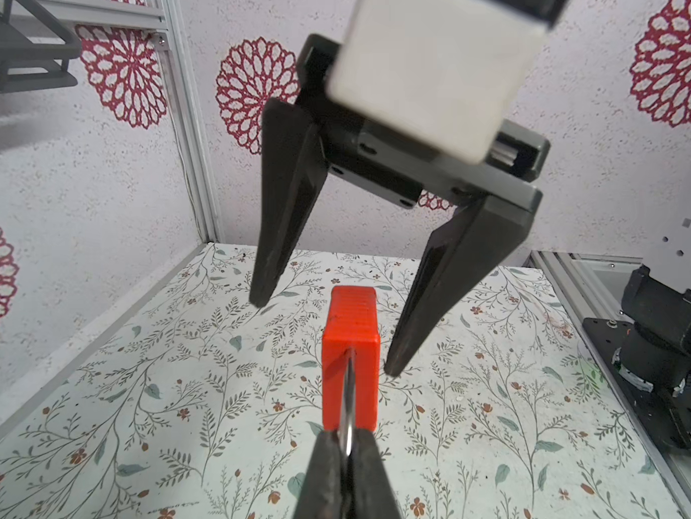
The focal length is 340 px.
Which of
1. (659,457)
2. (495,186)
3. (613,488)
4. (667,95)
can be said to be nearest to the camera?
(495,186)

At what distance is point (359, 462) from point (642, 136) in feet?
2.520

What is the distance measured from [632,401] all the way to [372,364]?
1.515 feet

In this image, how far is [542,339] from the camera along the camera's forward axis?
0.501 meters

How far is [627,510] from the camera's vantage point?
12.55 inches

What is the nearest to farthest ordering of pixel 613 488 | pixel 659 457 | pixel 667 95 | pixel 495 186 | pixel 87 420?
pixel 495 186 → pixel 613 488 → pixel 659 457 → pixel 87 420 → pixel 667 95

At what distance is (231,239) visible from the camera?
2.737 ft

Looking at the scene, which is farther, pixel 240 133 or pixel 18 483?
pixel 240 133

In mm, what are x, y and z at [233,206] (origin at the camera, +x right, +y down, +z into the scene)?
(-263, -117, 789)

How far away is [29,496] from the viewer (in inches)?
13.11

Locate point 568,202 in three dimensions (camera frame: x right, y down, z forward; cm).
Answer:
(43.8, -10.6, 66.3)

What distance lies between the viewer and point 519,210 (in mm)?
120

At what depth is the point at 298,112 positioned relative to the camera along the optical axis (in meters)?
0.124

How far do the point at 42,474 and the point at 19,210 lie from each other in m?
0.300

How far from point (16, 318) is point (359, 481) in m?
0.567

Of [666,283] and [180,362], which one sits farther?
[180,362]

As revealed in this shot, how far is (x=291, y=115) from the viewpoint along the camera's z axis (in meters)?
0.124

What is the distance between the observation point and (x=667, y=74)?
1.786 feet

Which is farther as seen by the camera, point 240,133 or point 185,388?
point 240,133

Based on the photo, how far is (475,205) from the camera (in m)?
0.130

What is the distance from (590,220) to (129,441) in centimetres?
82.9

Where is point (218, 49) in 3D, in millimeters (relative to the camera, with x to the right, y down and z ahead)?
(-241, -374, 637)

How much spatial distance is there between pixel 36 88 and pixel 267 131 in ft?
1.267
